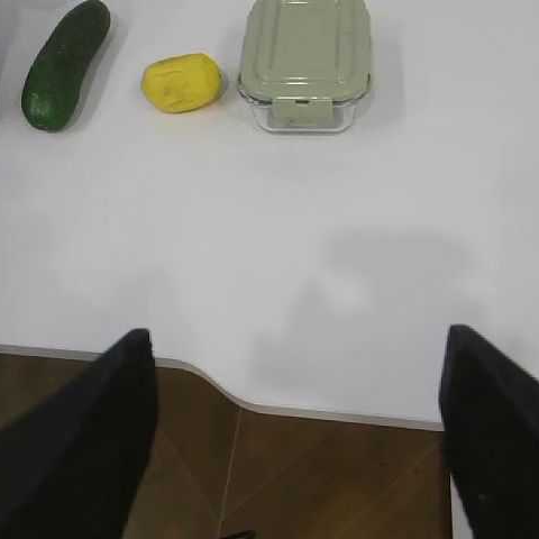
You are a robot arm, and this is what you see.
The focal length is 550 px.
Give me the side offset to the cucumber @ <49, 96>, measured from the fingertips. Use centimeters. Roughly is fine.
20 cm left, roughly.
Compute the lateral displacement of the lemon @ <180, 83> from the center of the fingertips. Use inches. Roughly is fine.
4 in left, approximately.
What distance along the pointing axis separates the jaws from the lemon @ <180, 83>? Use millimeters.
It's 389 mm.
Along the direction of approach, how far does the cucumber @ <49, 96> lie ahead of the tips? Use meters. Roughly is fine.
I'd say 0.39 m.
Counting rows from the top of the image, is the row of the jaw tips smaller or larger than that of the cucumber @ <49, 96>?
The row number is larger for the jaw tips.
